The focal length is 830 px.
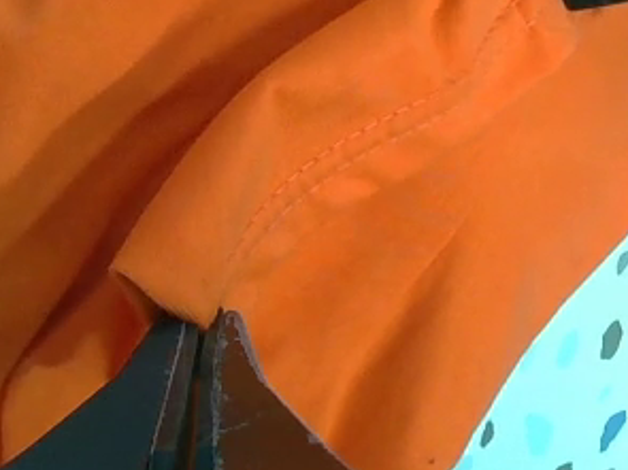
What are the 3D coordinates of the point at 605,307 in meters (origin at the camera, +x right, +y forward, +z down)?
(0.103, 0.306, 0.025)

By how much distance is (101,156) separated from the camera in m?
0.16

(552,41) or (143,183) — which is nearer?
(143,183)

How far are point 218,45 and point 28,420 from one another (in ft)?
0.28

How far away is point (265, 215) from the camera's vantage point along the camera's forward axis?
6.70 inches

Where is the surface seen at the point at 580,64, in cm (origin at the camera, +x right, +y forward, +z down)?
(7.6, 24.2, -4.9)

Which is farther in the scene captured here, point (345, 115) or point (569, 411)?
point (569, 411)

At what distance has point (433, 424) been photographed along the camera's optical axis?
223mm

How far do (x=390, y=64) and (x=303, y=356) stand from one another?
3.03 inches

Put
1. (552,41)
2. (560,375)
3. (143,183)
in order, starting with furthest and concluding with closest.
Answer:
(560,375)
(552,41)
(143,183)

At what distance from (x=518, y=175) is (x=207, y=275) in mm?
123

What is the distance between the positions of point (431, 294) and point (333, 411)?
40mm

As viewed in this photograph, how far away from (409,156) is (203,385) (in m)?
0.10

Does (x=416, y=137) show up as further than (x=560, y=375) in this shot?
No

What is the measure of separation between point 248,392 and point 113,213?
0.247 feet

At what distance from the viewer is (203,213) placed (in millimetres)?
142

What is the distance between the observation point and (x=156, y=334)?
12.5cm

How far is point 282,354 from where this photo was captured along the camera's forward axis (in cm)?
20.4

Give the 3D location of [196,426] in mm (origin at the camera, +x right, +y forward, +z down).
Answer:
(-13, 95, 22)

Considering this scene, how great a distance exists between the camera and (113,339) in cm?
16.4

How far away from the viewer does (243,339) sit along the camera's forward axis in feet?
0.41

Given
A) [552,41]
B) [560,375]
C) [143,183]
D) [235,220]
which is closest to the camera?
[235,220]

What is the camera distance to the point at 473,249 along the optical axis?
226 millimetres
